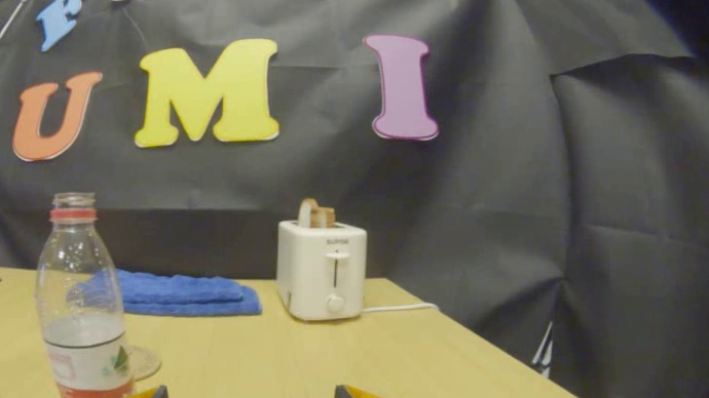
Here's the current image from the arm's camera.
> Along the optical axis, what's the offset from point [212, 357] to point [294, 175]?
The gap is 0.381 m.
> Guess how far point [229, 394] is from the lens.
Somewhere near 0.262 m.
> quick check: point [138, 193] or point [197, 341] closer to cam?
That would be point [197, 341].
